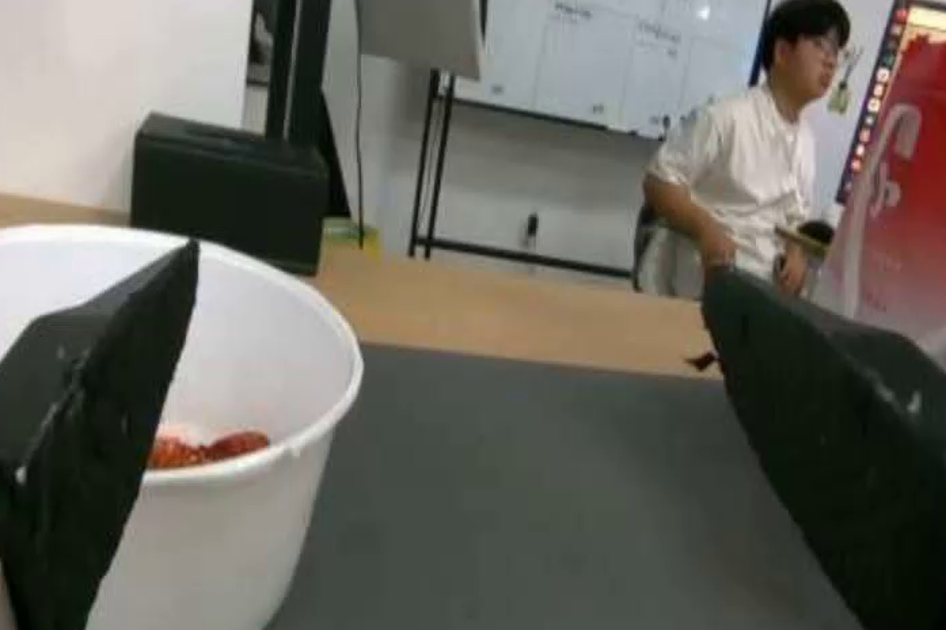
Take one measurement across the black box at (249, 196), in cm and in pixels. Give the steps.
Real size ≈ 19.9 cm
Endpoints: (134, 168), (323, 215)
Size in the image = √((323 - 134)² + (215 - 168)²) = 195 px
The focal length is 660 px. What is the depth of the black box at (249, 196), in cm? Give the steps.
Distance = focal length · real size / size in the image = 660 · 19.9 / 195 = 67.4 cm
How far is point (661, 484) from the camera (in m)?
0.514
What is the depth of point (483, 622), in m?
0.351
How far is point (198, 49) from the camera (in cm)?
78.4
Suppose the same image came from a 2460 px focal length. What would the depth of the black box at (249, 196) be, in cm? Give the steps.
Distance = focal length · real size / size in the image = 2460 · 19.9 / 195 = 251.0 cm
